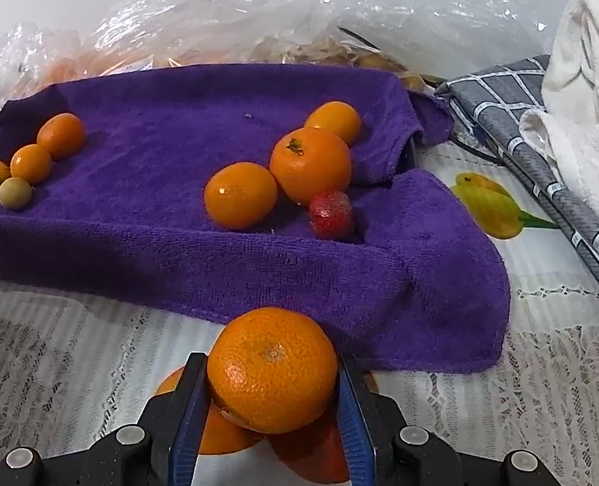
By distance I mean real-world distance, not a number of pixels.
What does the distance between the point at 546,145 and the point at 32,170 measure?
337 millimetres

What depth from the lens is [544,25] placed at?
0.798 ft

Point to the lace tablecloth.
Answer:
[479, 433]

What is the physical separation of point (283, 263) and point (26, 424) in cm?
12.6

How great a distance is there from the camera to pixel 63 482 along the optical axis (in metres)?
0.06

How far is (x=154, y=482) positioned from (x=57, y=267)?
5.24 inches

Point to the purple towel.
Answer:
(166, 218)

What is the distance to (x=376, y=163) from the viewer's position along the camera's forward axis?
20.1 centimetres

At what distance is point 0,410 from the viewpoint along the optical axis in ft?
0.37

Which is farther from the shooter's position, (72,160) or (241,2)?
(241,2)

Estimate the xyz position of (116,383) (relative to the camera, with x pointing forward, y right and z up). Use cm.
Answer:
(12.9, -7.2, -5.5)

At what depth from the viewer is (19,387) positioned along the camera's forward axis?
123 millimetres

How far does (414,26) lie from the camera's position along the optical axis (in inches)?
10.24

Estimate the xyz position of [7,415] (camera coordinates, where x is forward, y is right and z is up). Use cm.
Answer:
(11.2, -12.4, -7.2)

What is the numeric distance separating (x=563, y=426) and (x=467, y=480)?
0.09 meters

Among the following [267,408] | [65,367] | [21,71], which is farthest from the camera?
[21,71]

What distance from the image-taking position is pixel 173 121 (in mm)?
279

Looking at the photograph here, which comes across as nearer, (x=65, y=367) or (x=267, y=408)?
(x=267, y=408)

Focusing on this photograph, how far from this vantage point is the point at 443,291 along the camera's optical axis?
126 mm
